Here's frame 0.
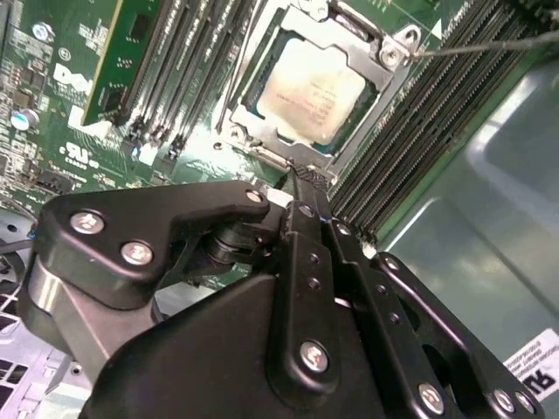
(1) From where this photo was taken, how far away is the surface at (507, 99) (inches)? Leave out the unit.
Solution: 7.1
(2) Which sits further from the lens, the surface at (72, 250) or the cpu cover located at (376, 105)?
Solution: cpu cover located at (376, 105)
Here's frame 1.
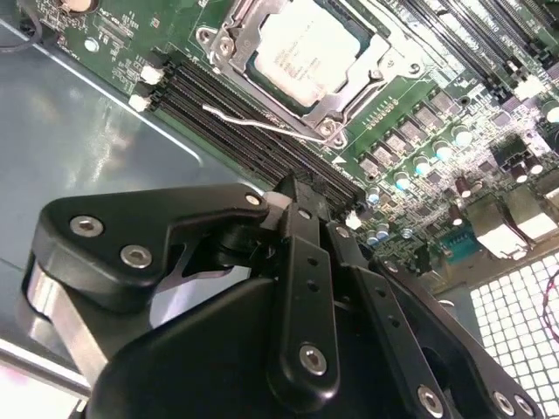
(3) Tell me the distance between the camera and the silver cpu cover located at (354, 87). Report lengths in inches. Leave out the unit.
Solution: 7.0
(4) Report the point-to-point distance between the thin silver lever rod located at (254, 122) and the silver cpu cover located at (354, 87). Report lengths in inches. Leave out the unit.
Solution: 2.4
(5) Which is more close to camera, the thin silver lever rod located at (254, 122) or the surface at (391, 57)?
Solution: surface at (391, 57)
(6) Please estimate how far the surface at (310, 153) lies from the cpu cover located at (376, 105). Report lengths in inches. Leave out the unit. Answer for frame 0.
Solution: 1.6
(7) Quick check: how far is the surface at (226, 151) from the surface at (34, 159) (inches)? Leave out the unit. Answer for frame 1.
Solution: 4.1
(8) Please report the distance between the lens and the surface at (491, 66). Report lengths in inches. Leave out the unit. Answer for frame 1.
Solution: 6.4
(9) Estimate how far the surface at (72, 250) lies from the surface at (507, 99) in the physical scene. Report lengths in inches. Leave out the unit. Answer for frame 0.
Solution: 8.1
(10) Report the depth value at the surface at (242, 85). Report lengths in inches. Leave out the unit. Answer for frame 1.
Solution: 7.6
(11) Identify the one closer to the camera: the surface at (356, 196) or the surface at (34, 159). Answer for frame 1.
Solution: surface at (34, 159)
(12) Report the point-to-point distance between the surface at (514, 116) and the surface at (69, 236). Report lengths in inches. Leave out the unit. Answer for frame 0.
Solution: 8.0
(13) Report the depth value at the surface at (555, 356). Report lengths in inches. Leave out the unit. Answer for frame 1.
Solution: 6.1
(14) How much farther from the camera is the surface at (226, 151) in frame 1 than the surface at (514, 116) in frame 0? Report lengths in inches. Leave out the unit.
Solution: 1.9
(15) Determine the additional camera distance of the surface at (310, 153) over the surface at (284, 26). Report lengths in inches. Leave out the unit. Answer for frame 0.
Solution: 1.2
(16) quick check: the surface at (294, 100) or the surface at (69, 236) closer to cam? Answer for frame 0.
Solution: surface at (69, 236)
